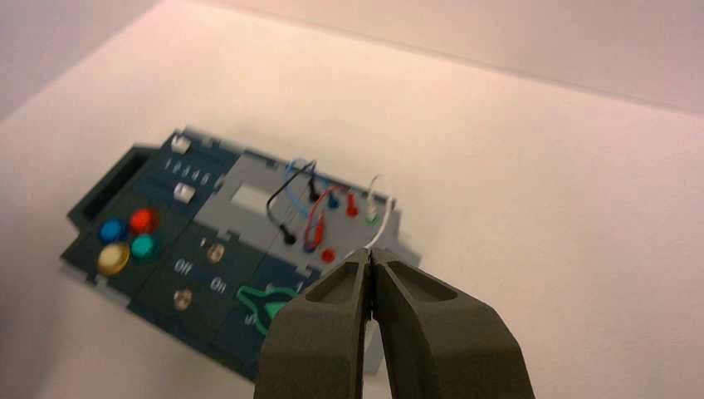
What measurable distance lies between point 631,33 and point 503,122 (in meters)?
0.20

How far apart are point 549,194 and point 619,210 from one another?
8.6 cm

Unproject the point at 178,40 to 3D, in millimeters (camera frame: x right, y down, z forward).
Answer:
(-354, -325, 723)

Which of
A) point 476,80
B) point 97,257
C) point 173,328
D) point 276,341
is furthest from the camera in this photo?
point 476,80

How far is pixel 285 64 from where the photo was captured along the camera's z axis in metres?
0.65

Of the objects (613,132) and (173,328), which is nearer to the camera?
(173,328)

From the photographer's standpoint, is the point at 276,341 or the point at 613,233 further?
the point at 613,233

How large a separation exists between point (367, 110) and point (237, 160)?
9.52 inches

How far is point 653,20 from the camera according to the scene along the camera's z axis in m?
0.46

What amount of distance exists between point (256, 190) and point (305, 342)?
0.35m

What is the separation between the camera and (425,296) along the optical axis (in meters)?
0.09

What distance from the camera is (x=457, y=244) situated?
0.44 m

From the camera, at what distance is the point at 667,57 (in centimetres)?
48.3

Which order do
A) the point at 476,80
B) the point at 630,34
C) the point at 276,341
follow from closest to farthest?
the point at 276,341
the point at 630,34
the point at 476,80

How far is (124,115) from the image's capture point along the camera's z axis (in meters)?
0.61

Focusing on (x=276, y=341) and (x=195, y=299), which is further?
(x=195, y=299)

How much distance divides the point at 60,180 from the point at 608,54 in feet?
2.79

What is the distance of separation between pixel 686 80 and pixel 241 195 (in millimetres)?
625

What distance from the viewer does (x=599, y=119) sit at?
532 millimetres

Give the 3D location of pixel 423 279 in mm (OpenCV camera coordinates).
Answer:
(21, 24, 103)

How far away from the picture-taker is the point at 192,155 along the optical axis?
1.439 ft

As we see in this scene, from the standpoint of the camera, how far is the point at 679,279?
0.40m

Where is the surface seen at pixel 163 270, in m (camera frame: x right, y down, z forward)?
(-0.192, 0.075, 0.360)
